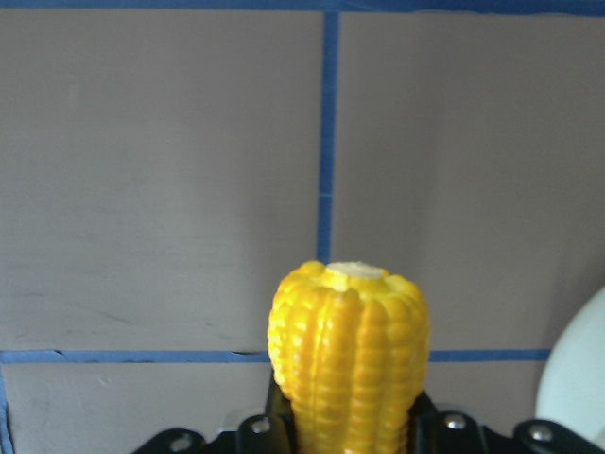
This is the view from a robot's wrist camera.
Operator: Depth of the spot at (x=441, y=355) from the viewer? Roughly is fine.
Robot: Approximately 32 centimetres.
Operator: the camera and the spot at (x=288, y=355) less than 8.8 centimetres apart?
Robot: No.
Operator: Which has the lower depth value, the spot at (x=164, y=141) or the spot at (x=299, y=336)?
Robot: The spot at (x=299, y=336).
Operator: Please verify whether the lens is less than 20 centimetres from the spot at (x=352, y=407).
Robot: Yes.
Operator: please estimate depth for the spot at (x=215, y=255)
Roughly is fine.
Robot: Approximately 30 centimetres.
Operator: Compute the depth of the spot at (x=486, y=96) in camera coordinates. Roughly is fine.
Robot: Approximately 27 centimetres.
Operator: What's the length of the vector from the spot at (x=299, y=336) to the spot at (x=486, y=96)? Roughly is fine.
Robot: Approximately 22 centimetres.
